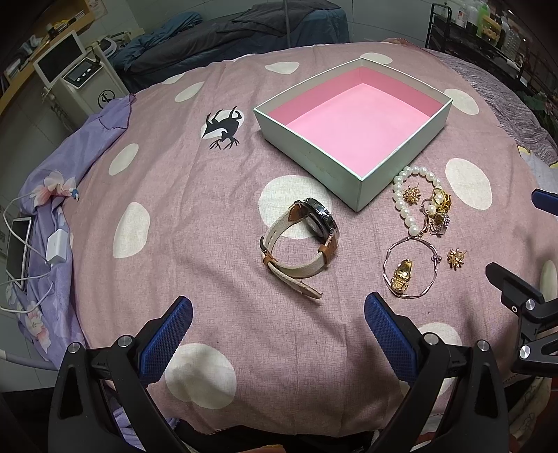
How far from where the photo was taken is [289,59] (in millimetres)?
338

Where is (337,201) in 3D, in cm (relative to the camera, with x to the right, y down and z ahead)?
(5.4, -3.1, 19.1)

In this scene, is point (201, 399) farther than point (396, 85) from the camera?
No

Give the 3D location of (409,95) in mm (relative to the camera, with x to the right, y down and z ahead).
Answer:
(180, -192, 206)

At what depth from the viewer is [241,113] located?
0.275 meters

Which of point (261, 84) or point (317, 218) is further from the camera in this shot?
point (261, 84)

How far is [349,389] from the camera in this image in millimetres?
126

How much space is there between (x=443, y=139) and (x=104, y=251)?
1.486 ft

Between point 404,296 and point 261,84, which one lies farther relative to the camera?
point 261,84

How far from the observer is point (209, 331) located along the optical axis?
16.0 centimetres

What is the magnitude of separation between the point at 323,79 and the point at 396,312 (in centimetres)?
27.7

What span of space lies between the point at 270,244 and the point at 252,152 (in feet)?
0.394

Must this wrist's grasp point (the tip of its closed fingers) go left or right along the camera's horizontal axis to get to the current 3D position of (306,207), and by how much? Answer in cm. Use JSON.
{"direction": "right", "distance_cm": 2.1}

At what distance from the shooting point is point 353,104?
24.2cm

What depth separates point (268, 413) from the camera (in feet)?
0.416

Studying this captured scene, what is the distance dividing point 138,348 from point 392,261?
179mm

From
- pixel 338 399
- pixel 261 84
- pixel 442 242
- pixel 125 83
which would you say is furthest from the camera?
pixel 125 83

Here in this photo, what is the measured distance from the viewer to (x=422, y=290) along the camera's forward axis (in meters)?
0.142

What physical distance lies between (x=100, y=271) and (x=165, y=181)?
5.77 inches

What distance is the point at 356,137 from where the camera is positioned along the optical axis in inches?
8.59

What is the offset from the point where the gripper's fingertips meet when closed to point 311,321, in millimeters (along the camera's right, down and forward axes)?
(25, 31, 21)

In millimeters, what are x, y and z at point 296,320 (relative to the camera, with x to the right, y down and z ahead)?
(14, 65, 154)

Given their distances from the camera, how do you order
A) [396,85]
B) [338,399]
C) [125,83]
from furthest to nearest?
1. [125,83]
2. [396,85]
3. [338,399]

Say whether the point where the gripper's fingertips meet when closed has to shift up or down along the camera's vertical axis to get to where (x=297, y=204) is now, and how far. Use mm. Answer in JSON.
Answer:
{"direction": "up", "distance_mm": 60}

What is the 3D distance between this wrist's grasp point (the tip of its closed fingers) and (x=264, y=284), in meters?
0.039

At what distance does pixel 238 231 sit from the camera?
0.632 feet

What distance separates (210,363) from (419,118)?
0.364 meters
